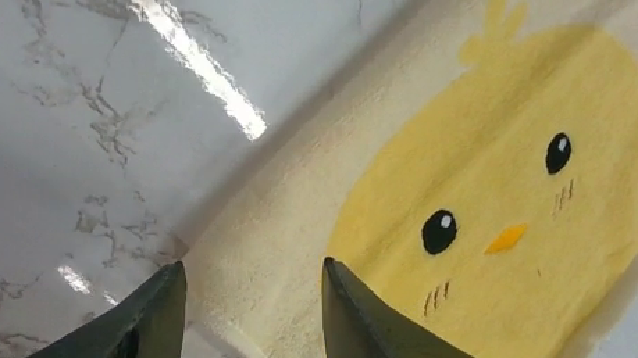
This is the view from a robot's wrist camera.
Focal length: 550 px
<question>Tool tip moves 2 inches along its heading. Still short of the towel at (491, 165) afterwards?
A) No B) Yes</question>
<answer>B) Yes</answer>
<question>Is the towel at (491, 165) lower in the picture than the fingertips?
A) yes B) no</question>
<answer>B) no</answer>
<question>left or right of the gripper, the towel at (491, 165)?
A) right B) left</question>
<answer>A) right</answer>
